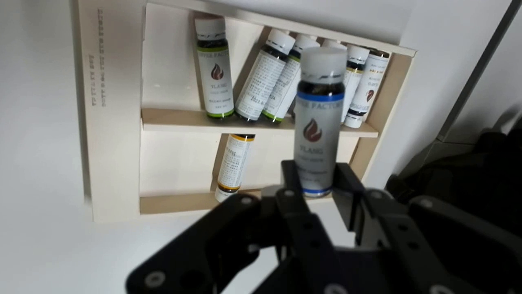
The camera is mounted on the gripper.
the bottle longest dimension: 8 cm
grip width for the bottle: 2 cm
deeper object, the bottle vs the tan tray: the tan tray
